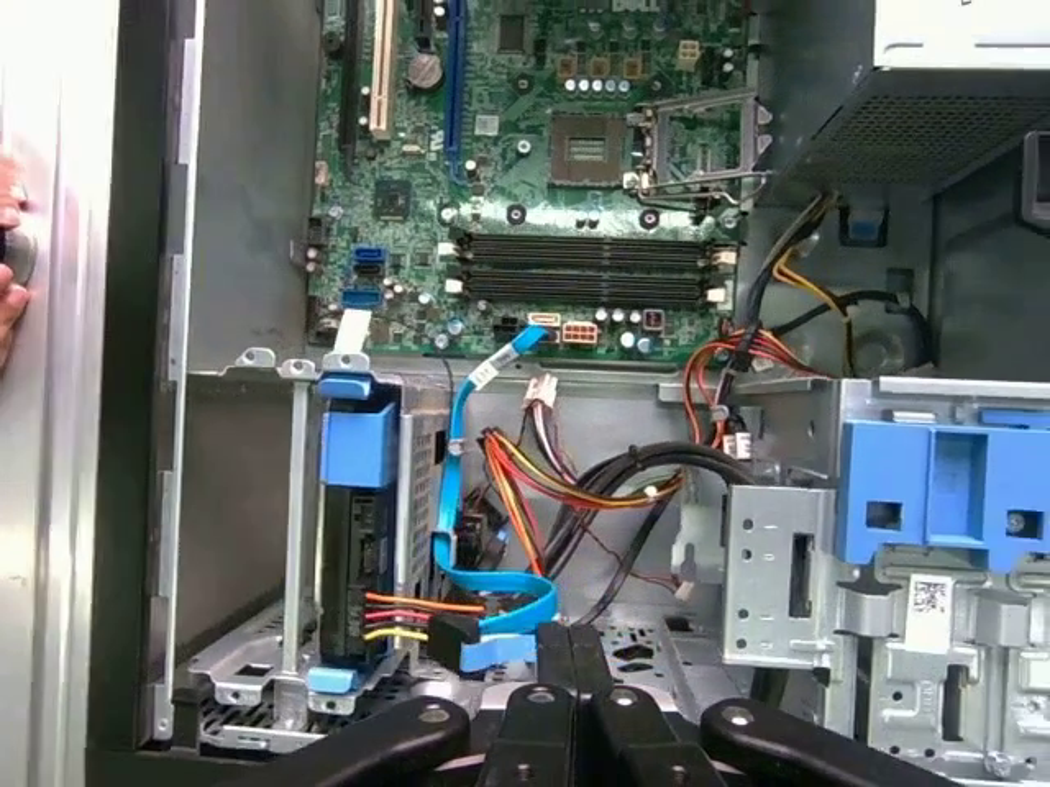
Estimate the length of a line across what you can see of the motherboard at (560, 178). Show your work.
Physical size ≈ 24.4 cm
Endpoints: (315, 174), (756, 182)
Size in the image = √((756 − 315)² + (182 − 174)²) = 441 px
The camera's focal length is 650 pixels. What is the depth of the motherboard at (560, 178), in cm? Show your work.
Distance from the camera = focal length × physical size ÷ size in the image = 650 × 24.4 ÷ 441 = 36.0 cm
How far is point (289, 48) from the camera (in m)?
0.35
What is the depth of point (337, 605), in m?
0.24
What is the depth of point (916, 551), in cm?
21.2
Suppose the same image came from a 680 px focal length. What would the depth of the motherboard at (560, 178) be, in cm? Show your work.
Distance from the camera = focal length × physical size ÷ size in the image = 680 × 24.4 ÷ 441 = 37.6 cm
